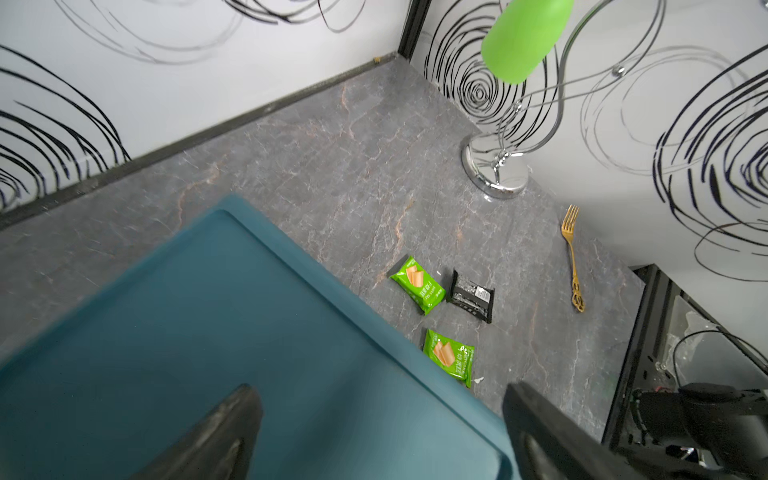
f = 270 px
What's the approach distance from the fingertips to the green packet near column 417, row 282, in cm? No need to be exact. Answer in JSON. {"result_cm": 26}
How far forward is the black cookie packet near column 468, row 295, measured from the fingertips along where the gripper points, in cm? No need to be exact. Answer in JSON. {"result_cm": 26}
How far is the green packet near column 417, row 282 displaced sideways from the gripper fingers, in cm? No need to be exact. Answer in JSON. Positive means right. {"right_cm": 5}
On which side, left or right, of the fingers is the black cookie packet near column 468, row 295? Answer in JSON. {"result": "right"}
